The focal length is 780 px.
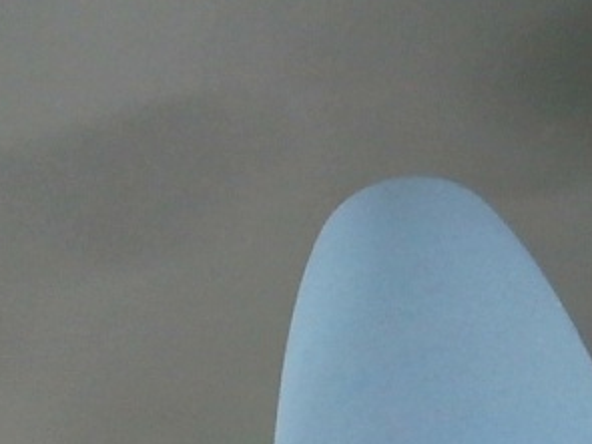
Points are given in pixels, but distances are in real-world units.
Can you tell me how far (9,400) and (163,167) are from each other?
24.5 centimetres

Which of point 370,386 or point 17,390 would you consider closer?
point 370,386

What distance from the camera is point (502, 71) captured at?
34.2 cm

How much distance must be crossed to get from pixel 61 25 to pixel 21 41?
2.1cm

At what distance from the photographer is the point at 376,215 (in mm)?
211

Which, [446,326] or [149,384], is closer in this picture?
[446,326]

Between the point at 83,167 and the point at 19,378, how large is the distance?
19.4cm

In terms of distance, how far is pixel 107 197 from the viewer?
0.407 m

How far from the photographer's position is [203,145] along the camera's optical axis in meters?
0.381

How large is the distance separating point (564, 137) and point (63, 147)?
9.41 inches

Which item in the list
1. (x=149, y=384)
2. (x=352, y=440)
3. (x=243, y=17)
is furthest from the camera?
(x=149, y=384)

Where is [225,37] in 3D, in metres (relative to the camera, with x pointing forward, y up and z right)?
(0.343, 0.078, -0.030)

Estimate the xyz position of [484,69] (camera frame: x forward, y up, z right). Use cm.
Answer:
(34.2, 6.5, 8.2)

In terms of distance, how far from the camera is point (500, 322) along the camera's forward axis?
0.520ft

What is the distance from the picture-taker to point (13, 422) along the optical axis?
21.71 inches

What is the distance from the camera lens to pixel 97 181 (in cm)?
40.0

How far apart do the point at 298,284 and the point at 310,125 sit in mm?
105

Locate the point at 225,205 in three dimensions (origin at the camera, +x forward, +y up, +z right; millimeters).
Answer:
(404, 7, -36)

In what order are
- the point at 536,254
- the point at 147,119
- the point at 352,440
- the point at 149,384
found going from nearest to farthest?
the point at 352,440
the point at 147,119
the point at 536,254
the point at 149,384

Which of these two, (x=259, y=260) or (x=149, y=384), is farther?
(x=149, y=384)

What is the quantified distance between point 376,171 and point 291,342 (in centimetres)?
20.3

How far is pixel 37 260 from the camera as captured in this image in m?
0.441

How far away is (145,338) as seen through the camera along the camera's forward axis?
1.571ft
